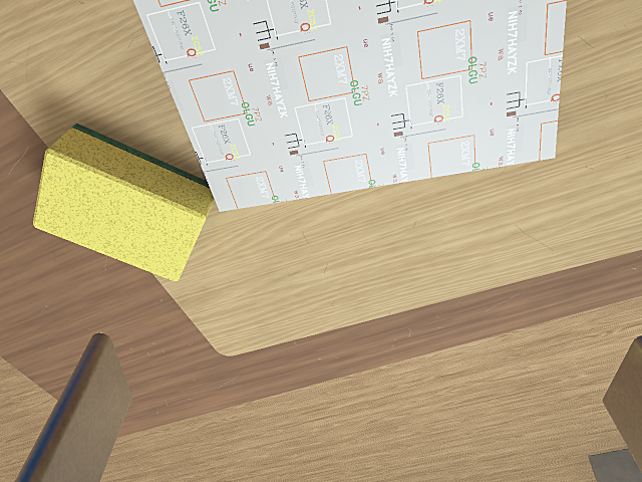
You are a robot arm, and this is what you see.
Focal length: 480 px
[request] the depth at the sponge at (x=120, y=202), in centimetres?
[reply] Depth: 31.4cm.
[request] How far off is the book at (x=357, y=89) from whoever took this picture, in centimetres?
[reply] Approximately 28.2cm.
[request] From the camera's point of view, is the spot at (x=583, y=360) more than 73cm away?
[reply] yes
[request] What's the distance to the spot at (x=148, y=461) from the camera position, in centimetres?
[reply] That's 202.0cm.
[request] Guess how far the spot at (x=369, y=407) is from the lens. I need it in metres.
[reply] The camera is 1.711m from the spot at (x=369, y=407).
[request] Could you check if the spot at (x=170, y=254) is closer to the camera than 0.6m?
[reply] yes
